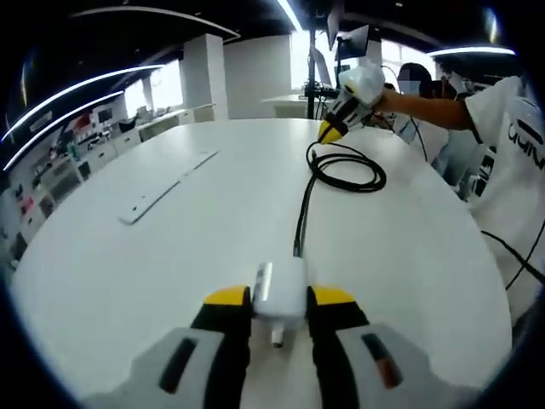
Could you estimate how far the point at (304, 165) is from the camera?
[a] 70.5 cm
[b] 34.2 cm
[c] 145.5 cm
b
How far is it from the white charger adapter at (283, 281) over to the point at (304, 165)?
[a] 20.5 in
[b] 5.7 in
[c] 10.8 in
c
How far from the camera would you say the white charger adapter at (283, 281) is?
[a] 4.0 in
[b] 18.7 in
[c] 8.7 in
a
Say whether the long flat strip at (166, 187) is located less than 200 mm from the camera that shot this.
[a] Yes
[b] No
b
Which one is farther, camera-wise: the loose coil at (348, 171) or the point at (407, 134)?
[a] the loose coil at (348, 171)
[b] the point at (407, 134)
b
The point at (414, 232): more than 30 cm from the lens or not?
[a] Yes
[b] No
b
